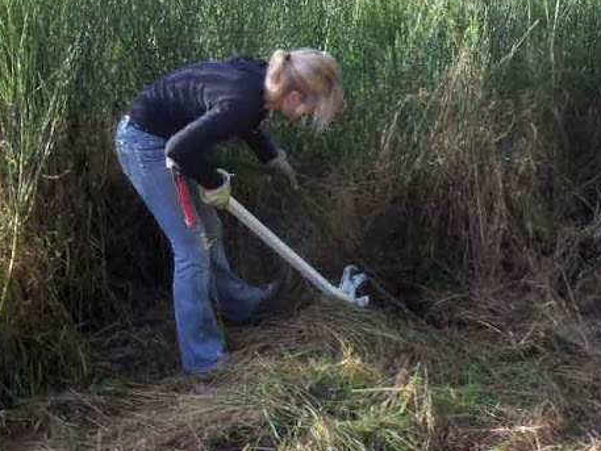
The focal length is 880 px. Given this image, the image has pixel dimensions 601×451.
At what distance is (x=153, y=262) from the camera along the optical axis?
387 cm

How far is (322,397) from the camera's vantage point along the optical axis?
284 cm

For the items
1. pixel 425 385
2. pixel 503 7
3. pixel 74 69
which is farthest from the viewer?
pixel 503 7

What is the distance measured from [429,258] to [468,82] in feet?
2.58

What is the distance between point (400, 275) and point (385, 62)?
0.99 metres

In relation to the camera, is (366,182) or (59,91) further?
(366,182)

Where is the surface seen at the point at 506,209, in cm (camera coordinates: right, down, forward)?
(89, -7, 372)

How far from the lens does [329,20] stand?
4.18 metres

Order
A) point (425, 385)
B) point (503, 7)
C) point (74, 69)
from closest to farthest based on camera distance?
point (425, 385)
point (74, 69)
point (503, 7)

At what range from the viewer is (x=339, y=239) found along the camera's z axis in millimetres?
3793

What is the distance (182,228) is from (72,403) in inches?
26.9

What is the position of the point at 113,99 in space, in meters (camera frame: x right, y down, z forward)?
(-0.75, -0.51, 3.63)

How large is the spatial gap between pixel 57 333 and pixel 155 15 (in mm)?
1395

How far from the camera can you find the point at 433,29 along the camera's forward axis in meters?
3.91

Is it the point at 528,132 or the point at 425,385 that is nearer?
the point at 425,385

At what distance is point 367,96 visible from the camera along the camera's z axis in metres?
4.01

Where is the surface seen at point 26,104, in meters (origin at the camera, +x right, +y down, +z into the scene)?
(-0.94, -0.42, 3.14)

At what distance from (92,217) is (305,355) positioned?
106 centimetres

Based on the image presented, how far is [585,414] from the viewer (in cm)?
283

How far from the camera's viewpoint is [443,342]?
3.33 metres

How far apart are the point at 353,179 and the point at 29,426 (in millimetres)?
1652

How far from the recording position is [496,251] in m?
3.69
